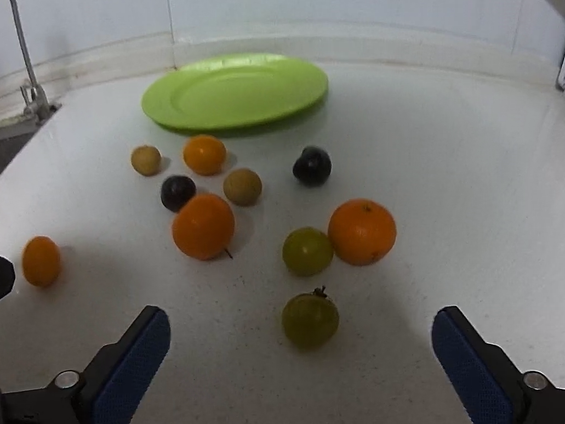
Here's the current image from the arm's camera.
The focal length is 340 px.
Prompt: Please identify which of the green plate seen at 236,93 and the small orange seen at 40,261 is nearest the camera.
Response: The small orange, it seems.

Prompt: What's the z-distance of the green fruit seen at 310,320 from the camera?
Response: Close to 15.3 cm.

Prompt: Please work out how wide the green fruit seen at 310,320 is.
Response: That'd be about 2.9 cm.

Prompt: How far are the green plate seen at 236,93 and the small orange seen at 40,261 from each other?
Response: My estimate is 28.5 cm.

